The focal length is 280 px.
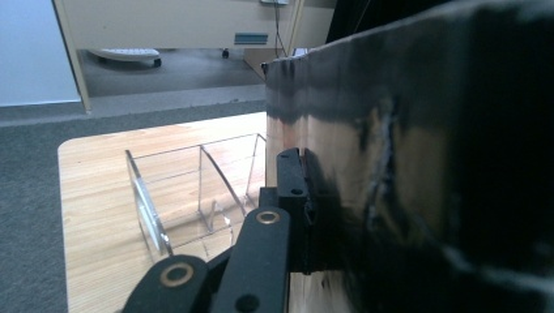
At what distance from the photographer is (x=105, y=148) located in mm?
467

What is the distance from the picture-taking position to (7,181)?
1056mm

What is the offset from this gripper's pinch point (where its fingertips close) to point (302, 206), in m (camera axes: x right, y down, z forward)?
(-0.002, 0.007, -0.031)

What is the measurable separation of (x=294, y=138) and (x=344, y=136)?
0.060 metres

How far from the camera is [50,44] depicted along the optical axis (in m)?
1.202

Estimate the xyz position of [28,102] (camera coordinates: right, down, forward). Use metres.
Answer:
(-1.147, -0.250, 1.294)

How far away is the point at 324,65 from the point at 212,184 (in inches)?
10.60

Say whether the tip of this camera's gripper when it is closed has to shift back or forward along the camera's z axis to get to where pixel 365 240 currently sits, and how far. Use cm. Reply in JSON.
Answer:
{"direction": "back", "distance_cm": 5.1}

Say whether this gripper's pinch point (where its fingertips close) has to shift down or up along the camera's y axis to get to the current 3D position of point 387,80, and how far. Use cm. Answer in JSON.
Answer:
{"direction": "up", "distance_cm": 2.1}

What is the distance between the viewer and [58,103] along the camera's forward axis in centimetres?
136.0

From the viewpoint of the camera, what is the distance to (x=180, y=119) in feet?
5.050

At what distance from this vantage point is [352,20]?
1537mm

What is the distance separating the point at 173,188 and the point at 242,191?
0.344 ft

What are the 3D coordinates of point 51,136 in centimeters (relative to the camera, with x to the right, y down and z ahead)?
(-101.8, -9.2, 126.7)

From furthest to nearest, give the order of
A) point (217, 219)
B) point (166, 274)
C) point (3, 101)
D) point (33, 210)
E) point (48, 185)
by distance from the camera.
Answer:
point (3, 101) > point (48, 185) > point (33, 210) > point (217, 219) > point (166, 274)

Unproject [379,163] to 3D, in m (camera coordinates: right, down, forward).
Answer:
(0.020, 0.001, 0.055)

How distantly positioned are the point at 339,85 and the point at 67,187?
45.3 cm

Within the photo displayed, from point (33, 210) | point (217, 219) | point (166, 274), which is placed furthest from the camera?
point (33, 210)

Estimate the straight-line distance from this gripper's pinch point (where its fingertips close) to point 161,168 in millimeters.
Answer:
256

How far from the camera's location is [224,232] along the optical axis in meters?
0.393

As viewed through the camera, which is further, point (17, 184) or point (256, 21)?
point (256, 21)

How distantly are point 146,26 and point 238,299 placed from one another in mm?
1599

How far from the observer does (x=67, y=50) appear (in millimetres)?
1243

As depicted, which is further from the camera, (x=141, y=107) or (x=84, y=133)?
(x=141, y=107)

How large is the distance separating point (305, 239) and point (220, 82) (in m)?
1.974

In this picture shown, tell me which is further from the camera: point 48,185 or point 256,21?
point 256,21

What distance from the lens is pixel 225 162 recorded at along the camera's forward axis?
377mm
